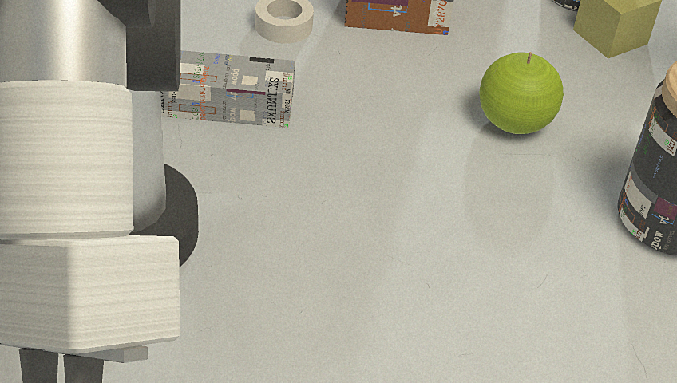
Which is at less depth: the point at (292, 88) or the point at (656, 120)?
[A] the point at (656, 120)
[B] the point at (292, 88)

[A]

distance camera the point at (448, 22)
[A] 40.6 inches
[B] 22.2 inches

[A]

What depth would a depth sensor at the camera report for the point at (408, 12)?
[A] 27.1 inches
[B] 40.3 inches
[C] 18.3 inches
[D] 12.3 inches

[B]

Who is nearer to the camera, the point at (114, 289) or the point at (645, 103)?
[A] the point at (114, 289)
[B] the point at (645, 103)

[A]

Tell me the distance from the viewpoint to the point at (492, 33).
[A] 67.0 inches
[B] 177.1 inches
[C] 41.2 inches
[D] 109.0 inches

[C]

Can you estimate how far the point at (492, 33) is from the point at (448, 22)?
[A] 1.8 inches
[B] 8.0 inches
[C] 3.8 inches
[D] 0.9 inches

[A]

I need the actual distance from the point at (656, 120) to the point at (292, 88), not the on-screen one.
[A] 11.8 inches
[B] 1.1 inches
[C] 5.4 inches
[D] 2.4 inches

[A]

